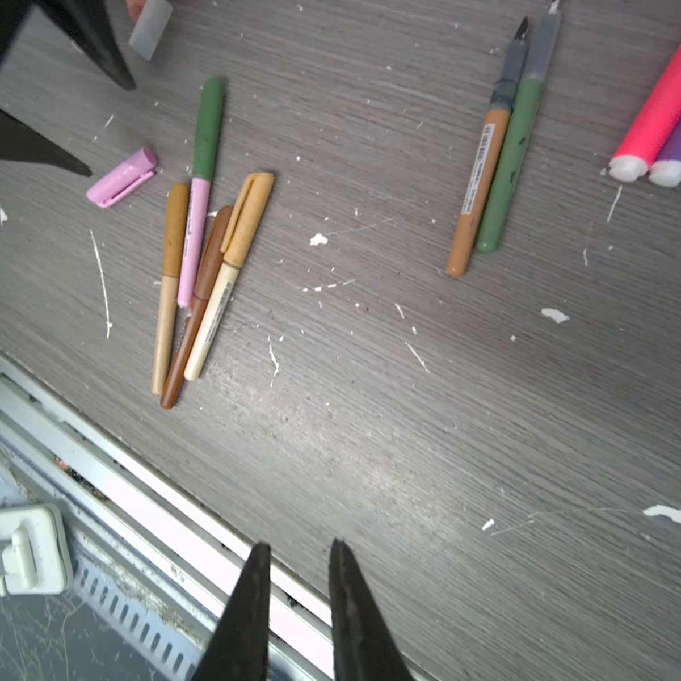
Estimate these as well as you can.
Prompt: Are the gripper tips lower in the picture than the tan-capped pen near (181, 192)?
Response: yes

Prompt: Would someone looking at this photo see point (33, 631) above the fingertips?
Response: no

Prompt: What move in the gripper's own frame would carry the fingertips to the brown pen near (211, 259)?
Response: 0.058 m left, 0.022 m up and 0.187 m forward

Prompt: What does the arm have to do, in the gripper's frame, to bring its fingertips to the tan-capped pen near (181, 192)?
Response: 0.079 m left, 0.058 m up and 0.209 m forward

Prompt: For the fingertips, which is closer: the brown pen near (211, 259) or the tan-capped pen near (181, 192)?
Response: brown pen

